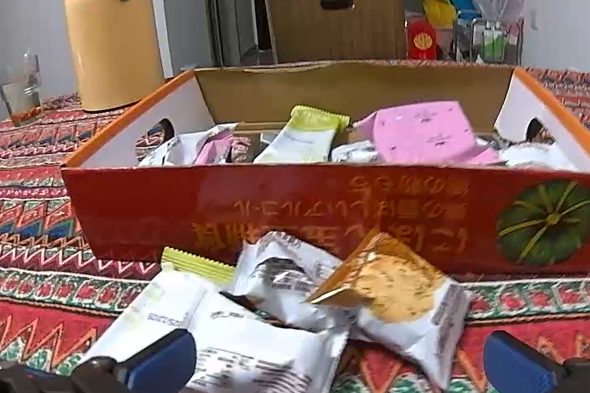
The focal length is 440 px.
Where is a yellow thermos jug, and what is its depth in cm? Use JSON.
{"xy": [110, 16], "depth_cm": 49.8}
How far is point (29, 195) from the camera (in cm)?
35.4
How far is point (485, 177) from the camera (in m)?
0.206
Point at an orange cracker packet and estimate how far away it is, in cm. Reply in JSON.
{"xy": [411, 308], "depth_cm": 18.3}
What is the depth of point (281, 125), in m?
0.434
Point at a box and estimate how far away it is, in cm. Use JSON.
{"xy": [493, 220], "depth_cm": 22.0}
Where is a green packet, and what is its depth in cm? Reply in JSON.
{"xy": [219, 273], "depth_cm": 21.9}
